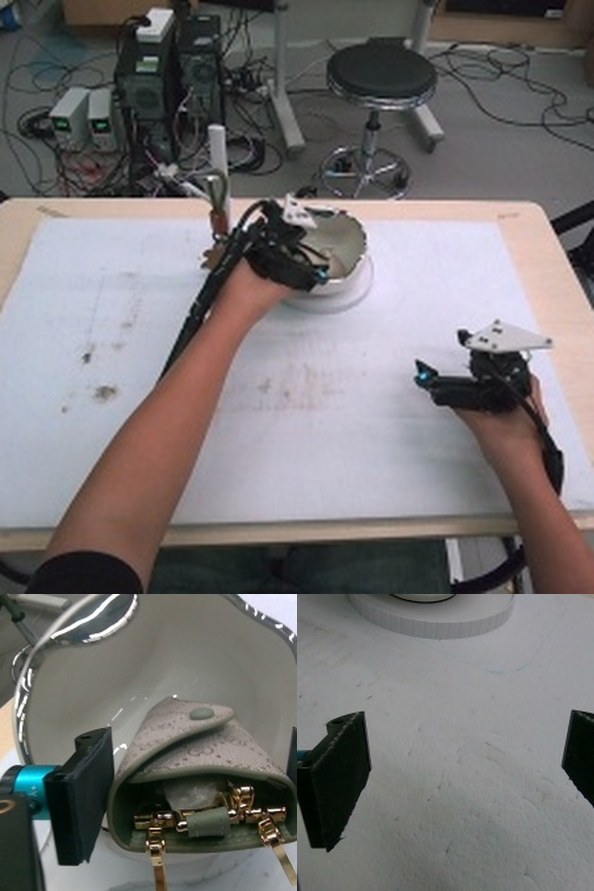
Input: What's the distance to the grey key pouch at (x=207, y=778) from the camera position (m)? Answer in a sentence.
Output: Along the camera's viewing axis, the grey key pouch at (x=207, y=778) is 0.077 m out.
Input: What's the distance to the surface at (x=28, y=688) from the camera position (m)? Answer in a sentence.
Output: Along the camera's viewing axis, the surface at (x=28, y=688) is 0.119 m out.
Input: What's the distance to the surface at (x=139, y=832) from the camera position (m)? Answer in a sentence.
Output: Along the camera's viewing axis, the surface at (x=139, y=832) is 0.081 m out.
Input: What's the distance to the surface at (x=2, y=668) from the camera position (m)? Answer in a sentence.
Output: Along the camera's viewing axis, the surface at (x=2, y=668) is 1.396 m out.
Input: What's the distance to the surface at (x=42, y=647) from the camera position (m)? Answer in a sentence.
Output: Along the camera's viewing axis, the surface at (x=42, y=647) is 0.117 m out.
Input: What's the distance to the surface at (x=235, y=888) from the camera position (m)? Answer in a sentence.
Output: Along the camera's viewing axis, the surface at (x=235, y=888) is 0.155 m out.
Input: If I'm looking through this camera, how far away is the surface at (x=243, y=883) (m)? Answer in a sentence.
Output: Seen from the camera, the surface at (x=243, y=883) lies at a depth of 0.155 m.
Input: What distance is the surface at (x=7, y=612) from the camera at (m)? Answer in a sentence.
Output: Along the camera's viewing axis, the surface at (x=7, y=612) is 1.659 m out.
